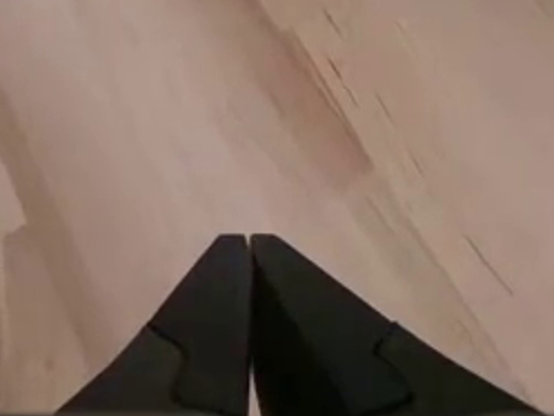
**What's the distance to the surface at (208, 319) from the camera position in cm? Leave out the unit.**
7.7

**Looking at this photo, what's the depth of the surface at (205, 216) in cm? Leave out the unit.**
30.1

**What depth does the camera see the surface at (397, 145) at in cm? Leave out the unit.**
29.7

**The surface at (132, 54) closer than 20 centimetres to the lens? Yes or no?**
no

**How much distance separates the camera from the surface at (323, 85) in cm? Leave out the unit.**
30.8

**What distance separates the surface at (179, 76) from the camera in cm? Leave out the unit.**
31.9

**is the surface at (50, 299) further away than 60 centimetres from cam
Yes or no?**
no

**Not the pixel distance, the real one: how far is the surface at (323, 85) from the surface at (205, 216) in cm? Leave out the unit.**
7.5

